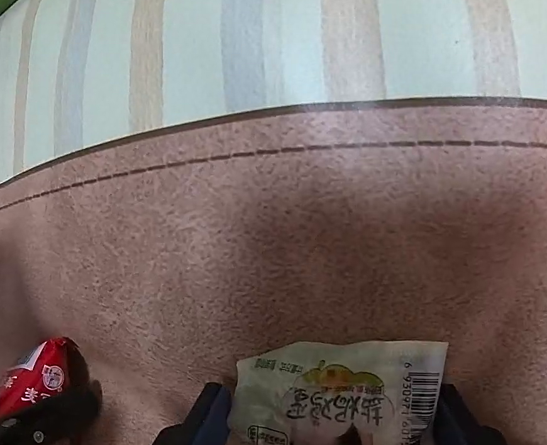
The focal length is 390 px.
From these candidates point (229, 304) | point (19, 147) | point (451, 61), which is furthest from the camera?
point (19, 147)

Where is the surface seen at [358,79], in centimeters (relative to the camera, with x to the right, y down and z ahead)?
(2.2, -4.0, 10.0)

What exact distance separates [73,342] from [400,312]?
0.143 metres

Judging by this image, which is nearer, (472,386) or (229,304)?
(472,386)

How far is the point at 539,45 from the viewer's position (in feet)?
0.261

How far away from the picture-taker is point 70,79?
0.147 meters

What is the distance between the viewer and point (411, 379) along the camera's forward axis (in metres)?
0.095

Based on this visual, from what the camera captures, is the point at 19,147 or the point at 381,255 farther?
the point at 19,147

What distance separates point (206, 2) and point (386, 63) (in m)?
0.067

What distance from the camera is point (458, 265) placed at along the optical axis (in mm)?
95

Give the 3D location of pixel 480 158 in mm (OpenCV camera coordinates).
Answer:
(54, -19, 93)

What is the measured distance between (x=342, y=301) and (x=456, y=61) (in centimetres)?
7.5

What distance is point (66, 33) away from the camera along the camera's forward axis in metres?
0.151

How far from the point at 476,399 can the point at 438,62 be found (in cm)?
9.5

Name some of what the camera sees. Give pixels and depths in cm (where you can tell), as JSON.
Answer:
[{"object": "red packet", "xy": [29, 388]}, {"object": "pale striped cloth", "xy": [394, 20], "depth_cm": 9.6}, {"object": "cream snack packet", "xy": [349, 429], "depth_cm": 9.9}]

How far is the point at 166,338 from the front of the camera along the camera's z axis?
133 mm

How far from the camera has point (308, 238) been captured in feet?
0.366

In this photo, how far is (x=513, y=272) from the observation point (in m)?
0.089
